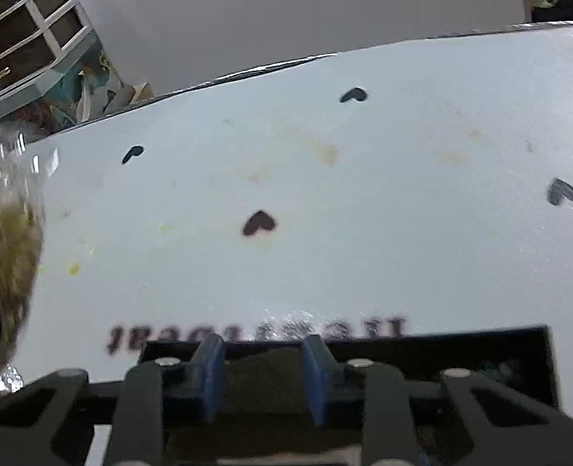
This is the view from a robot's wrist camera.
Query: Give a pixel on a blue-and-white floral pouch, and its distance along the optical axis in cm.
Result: Can't see any blue-and-white floral pouch
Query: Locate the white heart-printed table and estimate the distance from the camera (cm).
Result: (376, 190), 34 centimeters
